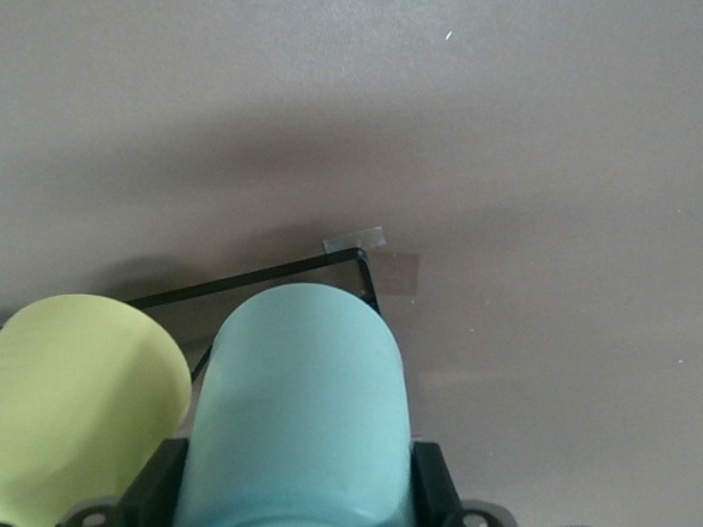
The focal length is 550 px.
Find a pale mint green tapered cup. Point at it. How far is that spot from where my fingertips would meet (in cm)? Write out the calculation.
Where the fingertips would meet: at (304, 467), depth ≈ 16.4 cm
Pale mint green tapered cup: at (295, 512), depth ≈ 11.8 cm
Forward = object depth - fingertip depth = 11.8 - 16.4 = -4.6 cm
Right of the fingertips ≈ 0.1 cm
Down from the fingertips ≈ -0.7 cm
Total distance = √(forward² + right² + down²) = √((-4.6)² + 0.1² + (-0.7)²) = 4.7 cm
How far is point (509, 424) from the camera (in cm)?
31.6
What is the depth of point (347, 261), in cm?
27.6
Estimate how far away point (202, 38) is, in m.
0.240
